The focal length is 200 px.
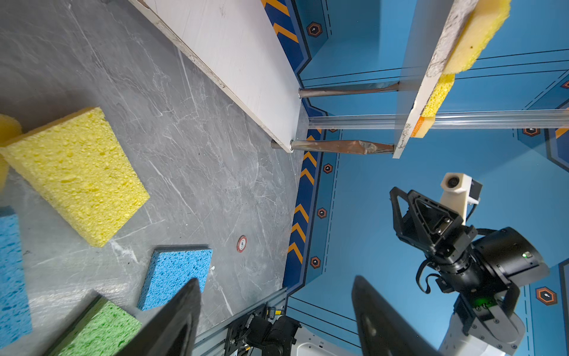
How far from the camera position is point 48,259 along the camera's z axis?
0.663 ft

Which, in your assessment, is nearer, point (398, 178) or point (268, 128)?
point (268, 128)

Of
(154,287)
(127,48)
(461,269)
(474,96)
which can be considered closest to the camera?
(127,48)

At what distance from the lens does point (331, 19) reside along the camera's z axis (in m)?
0.534

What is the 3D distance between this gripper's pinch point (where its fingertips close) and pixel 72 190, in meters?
0.218

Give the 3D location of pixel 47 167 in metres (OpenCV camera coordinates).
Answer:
(-0.196, -0.006, 0.170)

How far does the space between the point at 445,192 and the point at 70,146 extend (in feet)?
1.707

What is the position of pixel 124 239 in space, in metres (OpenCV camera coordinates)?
(-0.202, 0.081, 0.265)

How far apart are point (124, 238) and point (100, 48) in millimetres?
216

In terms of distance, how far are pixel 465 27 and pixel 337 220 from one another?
0.769 m

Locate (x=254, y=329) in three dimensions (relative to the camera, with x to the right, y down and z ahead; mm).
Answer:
(-62, 392, 539)

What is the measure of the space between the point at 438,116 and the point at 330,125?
16.45 inches

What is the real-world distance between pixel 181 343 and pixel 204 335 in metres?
0.441

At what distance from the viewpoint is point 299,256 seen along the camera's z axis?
882mm

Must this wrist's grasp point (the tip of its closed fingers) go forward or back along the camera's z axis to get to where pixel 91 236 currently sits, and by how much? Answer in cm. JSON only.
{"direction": "forward", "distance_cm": 11.5}

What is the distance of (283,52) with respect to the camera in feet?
1.633

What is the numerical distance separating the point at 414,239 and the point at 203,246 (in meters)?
0.379

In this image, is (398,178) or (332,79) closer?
(332,79)

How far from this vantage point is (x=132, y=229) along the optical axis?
27.2cm

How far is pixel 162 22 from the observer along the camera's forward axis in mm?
222

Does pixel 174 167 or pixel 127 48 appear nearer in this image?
pixel 127 48

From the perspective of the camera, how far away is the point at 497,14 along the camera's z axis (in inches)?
5.81

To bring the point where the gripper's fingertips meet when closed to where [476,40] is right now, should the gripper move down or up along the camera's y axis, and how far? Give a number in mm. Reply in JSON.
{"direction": "up", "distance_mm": 157}

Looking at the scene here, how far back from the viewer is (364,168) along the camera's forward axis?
2.876ft

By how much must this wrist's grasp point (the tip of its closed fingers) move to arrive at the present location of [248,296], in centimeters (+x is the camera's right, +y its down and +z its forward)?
(-8.2, 27.7, 47.8)

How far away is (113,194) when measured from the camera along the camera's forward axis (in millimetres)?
228

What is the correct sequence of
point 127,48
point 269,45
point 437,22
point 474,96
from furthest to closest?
1. point 474,96
2. point 269,45
3. point 127,48
4. point 437,22
